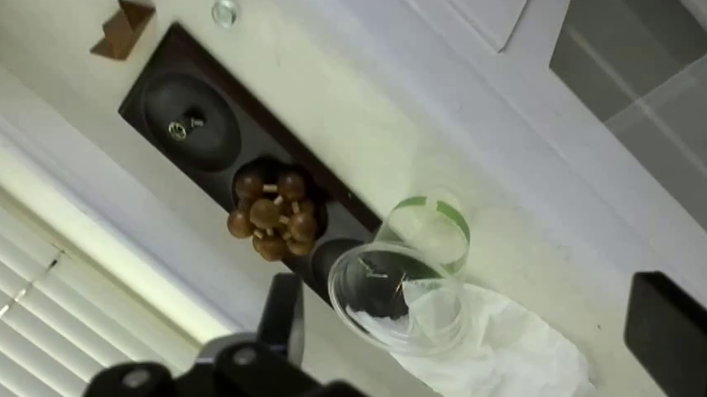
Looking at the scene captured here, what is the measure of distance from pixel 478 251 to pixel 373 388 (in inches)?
8.78

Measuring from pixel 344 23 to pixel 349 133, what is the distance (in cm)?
8.3

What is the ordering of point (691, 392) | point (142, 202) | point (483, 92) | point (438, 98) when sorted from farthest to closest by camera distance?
1. point (142, 202)
2. point (483, 92)
3. point (438, 98)
4. point (691, 392)

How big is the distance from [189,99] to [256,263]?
0.584 feet

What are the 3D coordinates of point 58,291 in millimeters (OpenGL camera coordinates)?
(-250, -79, -514)

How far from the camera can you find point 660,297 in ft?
0.470

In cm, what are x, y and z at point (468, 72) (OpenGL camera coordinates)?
(8.9, 9.8, -47.5)

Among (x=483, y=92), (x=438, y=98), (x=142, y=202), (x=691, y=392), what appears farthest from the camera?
(x=142, y=202)

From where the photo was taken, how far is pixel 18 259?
1.668 ft

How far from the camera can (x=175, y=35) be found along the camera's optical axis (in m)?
0.454

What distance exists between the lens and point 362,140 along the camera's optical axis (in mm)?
458

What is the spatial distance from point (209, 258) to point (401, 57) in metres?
0.279

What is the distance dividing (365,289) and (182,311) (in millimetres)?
164

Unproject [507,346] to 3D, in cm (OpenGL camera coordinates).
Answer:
(13.0, -12.5, -51.0)

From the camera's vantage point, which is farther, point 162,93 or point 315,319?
point 315,319

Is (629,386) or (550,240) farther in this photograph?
(629,386)

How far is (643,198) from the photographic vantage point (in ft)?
1.861

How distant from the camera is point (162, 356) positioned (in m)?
0.539

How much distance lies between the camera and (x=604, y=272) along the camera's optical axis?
17.79 inches

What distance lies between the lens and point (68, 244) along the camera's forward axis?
21.18 inches

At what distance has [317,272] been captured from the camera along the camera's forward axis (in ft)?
1.787

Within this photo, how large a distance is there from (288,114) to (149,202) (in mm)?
189

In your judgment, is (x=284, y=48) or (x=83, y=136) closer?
(x=284, y=48)
